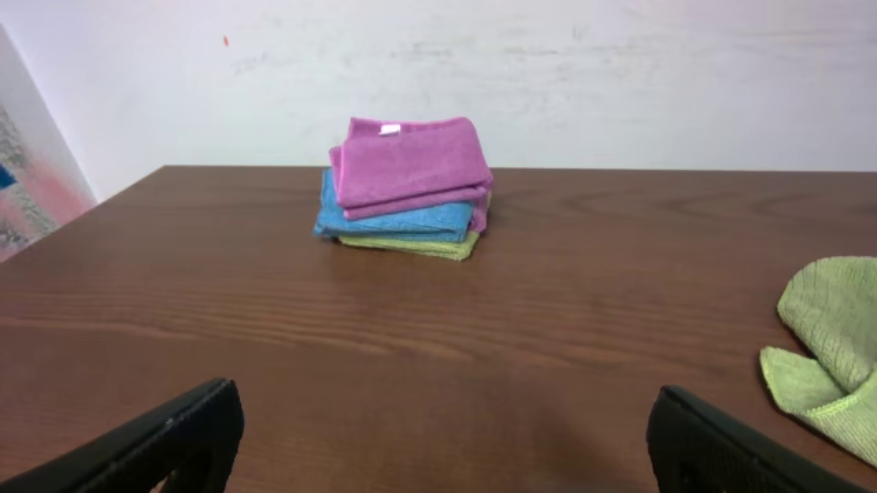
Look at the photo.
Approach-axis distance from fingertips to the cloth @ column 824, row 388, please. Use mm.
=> Looks like 144mm.
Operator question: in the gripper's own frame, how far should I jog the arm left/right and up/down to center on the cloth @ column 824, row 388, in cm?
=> Move the gripper 24.6cm right and 13.3cm down.
